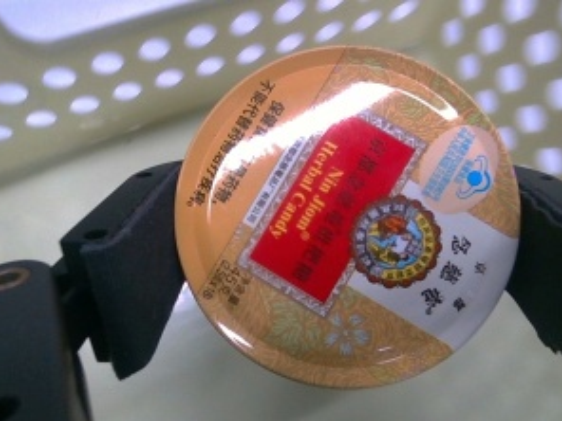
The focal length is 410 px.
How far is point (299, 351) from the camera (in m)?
0.07
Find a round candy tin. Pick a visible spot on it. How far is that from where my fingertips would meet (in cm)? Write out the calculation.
Where the fingertips would meet: pixel (329, 209), depth ≈ 10.8 cm
Round candy tin: pixel (346, 203), depth ≈ 7.5 cm
Ahead = object depth − fingertip depth = 7.5 − 10.8 = -3.3 cm
Right of the fingertips ≈ 0.2 cm
Down from the fingertips ≈ 0.0 cm
Straight-line distance = √(ahead² + right² + down²) = √((-3.3)² + 0.2² + 0.0²) = 3.3 cm
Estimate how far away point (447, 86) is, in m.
0.08
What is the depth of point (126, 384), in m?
0.14
